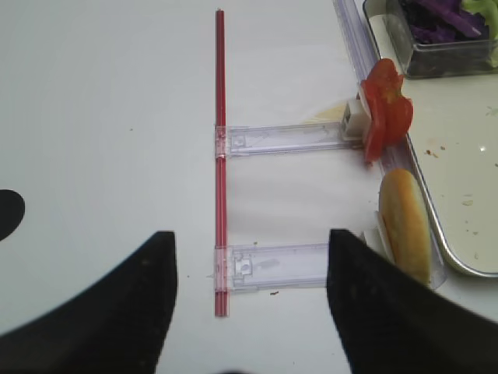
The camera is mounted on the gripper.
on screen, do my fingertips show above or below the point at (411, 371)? In the picture, the fingertips are above the point at (411, 371).
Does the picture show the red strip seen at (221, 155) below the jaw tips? No.
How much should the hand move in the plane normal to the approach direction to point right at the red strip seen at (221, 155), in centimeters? The gripper should go 2.8 centimetres left and 6.1 centimetres down.
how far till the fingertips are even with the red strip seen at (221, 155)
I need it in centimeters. About 27.2 centimetres.
